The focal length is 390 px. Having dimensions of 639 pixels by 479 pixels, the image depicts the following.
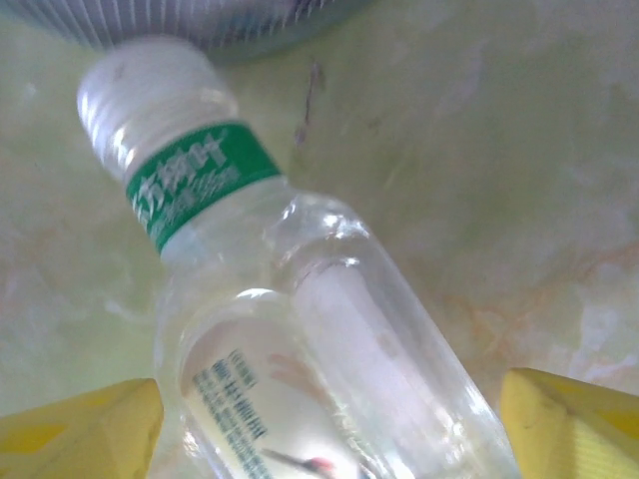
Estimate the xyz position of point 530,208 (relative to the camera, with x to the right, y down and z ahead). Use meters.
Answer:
(0.065, -0.010, 0.121)

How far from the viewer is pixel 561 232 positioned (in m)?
0.12

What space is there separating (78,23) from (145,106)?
1.64 inches

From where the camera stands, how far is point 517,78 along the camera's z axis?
4.60 inches

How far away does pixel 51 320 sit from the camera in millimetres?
159

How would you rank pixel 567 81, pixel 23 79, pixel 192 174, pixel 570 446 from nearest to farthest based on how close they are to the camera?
pixel 570 446, pixel 192 174, pixel 567 81, pixel 23 79

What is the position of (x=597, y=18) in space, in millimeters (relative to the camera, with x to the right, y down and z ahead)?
(79, -64, 111)

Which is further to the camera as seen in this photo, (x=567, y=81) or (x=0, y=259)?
(x=0, y=259)

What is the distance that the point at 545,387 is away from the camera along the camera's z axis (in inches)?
3.05

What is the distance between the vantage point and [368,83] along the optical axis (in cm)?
12.4

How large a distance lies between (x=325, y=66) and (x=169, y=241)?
76 millimetres

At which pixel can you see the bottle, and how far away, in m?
(330, 379), 0.085 m

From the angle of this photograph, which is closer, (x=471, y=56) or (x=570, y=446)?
(x=570, y=446)

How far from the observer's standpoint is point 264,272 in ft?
0.29

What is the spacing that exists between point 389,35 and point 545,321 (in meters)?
0.10

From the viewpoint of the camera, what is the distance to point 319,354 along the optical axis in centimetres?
8.6

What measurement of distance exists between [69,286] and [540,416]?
16.6 cm

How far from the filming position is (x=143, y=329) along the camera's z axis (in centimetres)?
15.2
